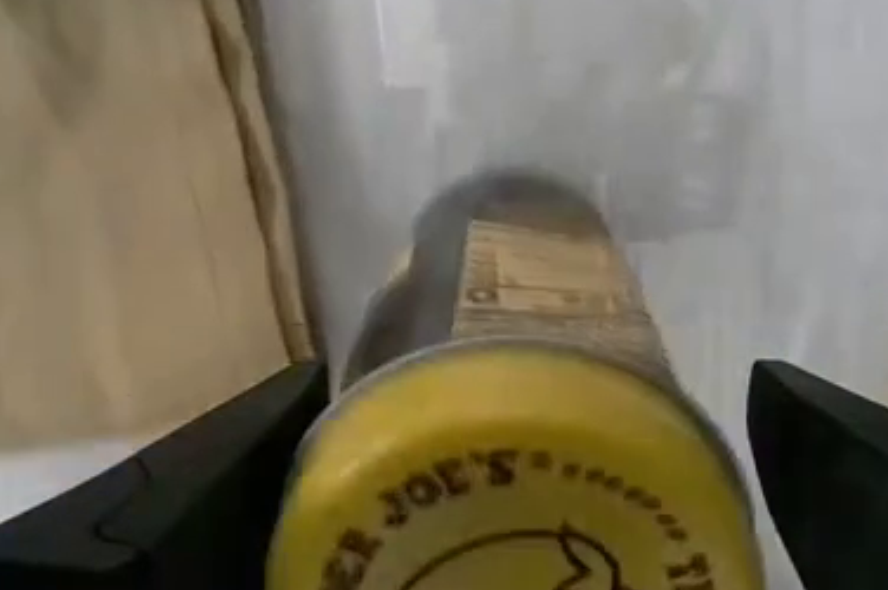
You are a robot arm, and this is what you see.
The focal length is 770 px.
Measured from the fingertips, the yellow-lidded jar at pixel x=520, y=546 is 0.041 m away.
